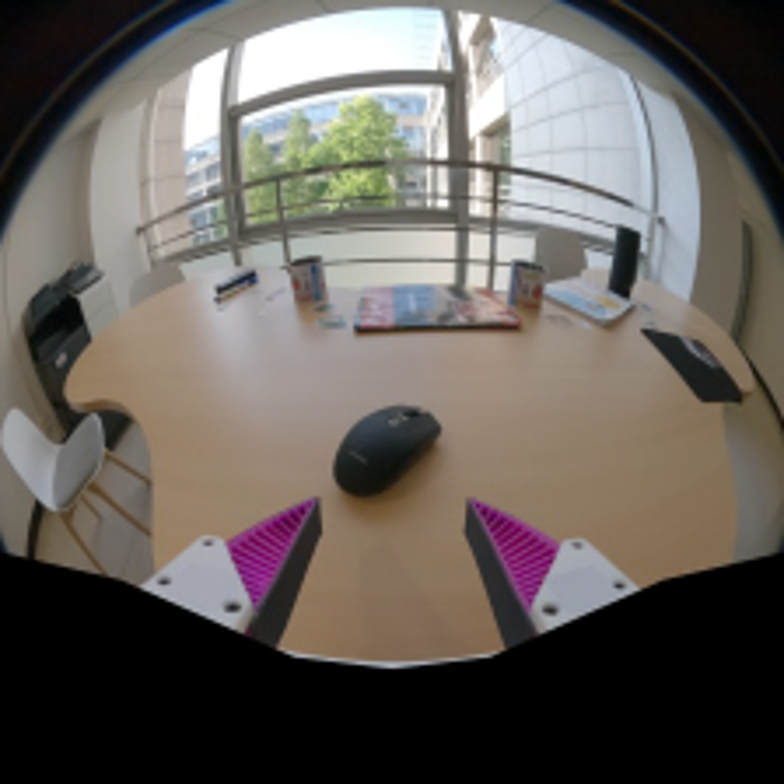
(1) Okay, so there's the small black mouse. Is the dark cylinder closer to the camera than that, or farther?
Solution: Farther.
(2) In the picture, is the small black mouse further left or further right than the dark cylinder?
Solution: Left.
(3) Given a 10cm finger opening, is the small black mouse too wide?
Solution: No.
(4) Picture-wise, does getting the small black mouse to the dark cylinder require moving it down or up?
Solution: Up.
